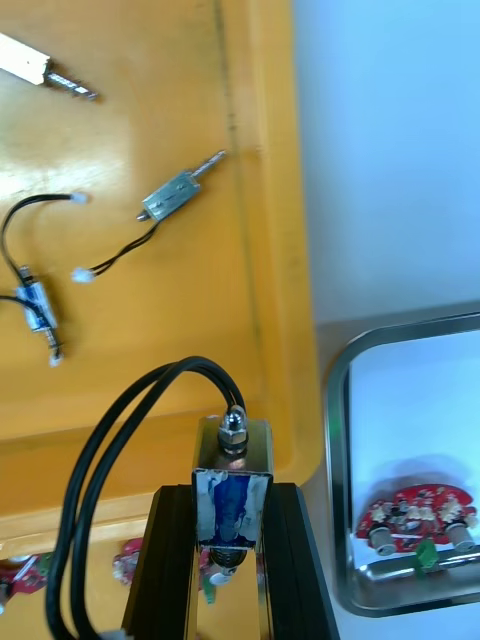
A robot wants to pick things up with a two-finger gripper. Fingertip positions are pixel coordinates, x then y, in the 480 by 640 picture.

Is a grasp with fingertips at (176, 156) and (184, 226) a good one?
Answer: Yes

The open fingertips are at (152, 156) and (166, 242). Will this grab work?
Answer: Yes

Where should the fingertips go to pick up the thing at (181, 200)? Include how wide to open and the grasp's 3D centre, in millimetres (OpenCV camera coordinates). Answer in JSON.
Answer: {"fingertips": [[170, 159], [183, 225]], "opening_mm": 36, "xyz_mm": [-30, -66, 220]}

